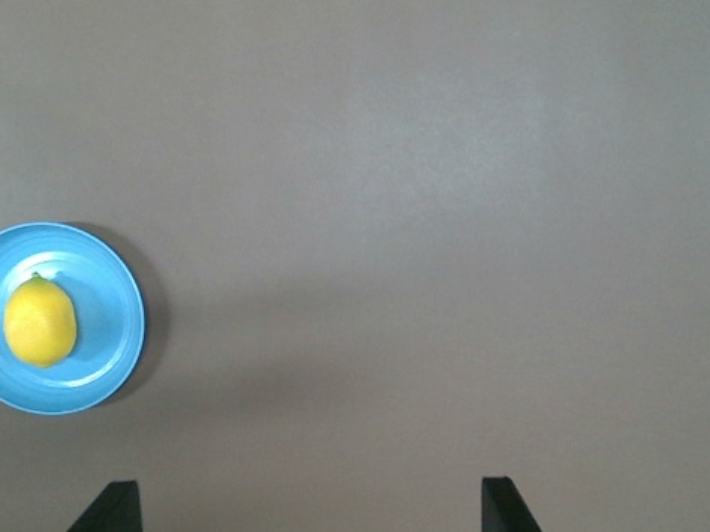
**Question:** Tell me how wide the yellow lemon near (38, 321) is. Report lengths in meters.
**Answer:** 0.08 meters

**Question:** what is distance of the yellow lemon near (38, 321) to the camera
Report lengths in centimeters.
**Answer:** 55 centimeters

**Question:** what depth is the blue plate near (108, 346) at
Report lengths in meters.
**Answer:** 0.60 meters

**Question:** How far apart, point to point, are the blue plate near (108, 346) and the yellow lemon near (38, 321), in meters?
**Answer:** 0.08 meters

